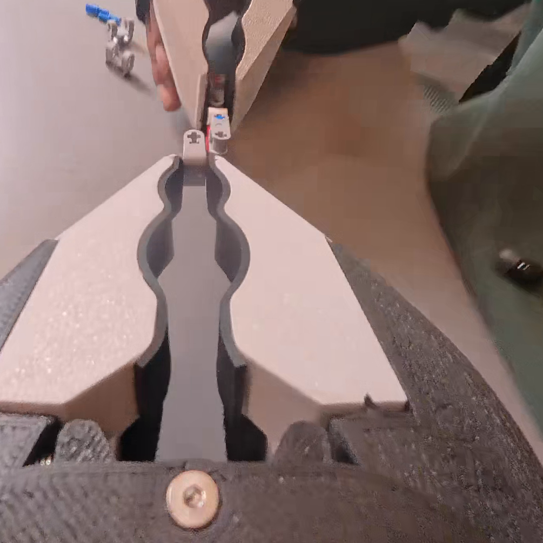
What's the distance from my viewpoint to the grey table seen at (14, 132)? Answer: 19.3 centimetres
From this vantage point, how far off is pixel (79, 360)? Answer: 6.9 centimetres
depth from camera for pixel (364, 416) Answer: 7.1 centimetres
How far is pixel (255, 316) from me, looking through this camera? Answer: 8.1 centimetres
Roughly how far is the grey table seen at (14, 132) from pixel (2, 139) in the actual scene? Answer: 0.7 centimetres
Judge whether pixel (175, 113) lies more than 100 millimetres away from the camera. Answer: yep
